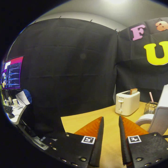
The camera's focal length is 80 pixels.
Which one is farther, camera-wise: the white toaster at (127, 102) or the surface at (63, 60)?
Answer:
The surface at (63, 60)
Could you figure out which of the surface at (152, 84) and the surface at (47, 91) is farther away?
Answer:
The surface at (47, 91)
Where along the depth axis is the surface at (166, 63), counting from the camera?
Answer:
33.1 cm
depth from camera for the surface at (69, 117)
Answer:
46.0 cm
